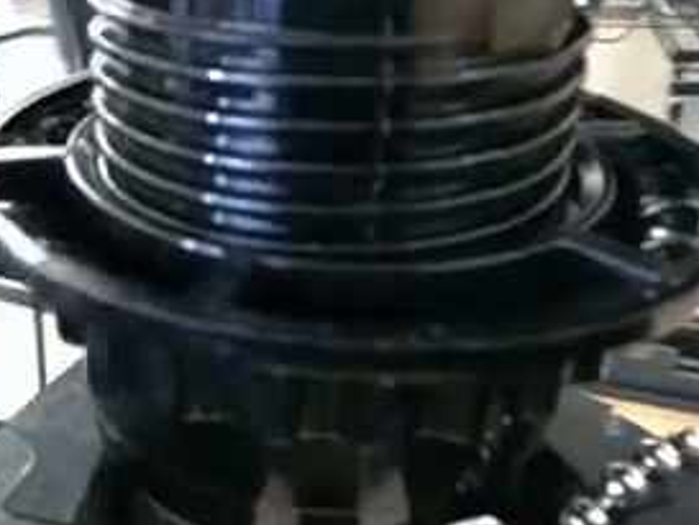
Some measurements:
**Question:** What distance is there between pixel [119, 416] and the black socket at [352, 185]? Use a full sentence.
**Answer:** The 3D distance between pixel [119, 416] and the black socket at [352, 185] comes to 2.7 cm.

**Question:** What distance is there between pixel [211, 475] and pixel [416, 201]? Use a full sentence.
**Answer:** The 3D distance between pixel [211, 475] and pixel [416, 201] comes to 2.7 cm.

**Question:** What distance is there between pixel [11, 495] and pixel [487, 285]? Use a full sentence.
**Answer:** The 3D distance between pixel [11, 495] and pixel [487, 285] comes to 3.8 cm.

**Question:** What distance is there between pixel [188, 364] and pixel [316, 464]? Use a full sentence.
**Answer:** The 3D distance between pixel [188, 364] and pixel [316, 464] comes to 1.2 cm.

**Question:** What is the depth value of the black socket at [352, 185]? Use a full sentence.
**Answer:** In camera coordinates, the black socket at [352, 185] has a depth of 6.1 cm.

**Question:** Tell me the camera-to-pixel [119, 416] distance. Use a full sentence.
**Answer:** The range from the camera to pixel [119, 416] is 6.7 cm.

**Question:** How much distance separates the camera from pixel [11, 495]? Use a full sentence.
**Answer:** Pixel [11, 495] lies at roughly 5.9 cm from the camera.

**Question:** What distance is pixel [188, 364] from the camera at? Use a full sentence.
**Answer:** The estimated depth of pixel [188, 364] from the camera is 6.0 cm.

